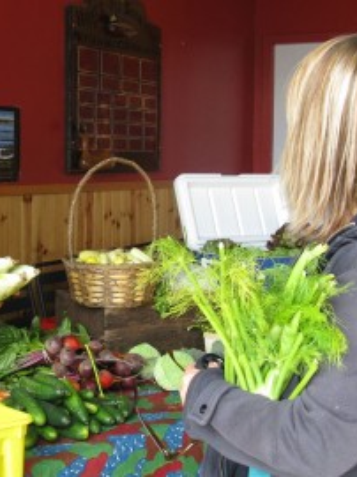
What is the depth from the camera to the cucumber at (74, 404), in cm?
222.9
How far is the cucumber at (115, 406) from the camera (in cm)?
239.5
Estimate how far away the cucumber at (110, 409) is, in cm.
232.4
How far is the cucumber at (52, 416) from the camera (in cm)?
215.8
